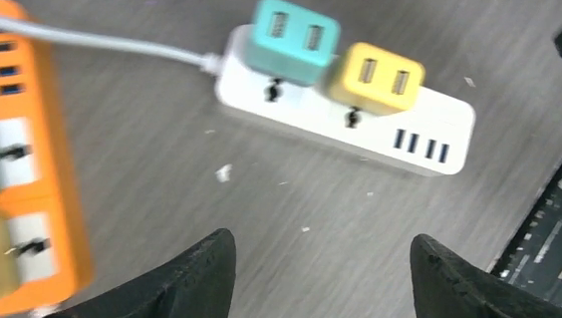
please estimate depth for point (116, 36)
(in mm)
Roughly 275 millimetres.
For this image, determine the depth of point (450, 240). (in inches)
Roughly 11.4 inches.
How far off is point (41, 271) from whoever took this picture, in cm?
Roughly 23.0 centimetres.
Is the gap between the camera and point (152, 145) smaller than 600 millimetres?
Yep.
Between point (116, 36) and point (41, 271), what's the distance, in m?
Roughly 0.140 metres.
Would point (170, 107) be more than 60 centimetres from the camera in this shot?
Nope.
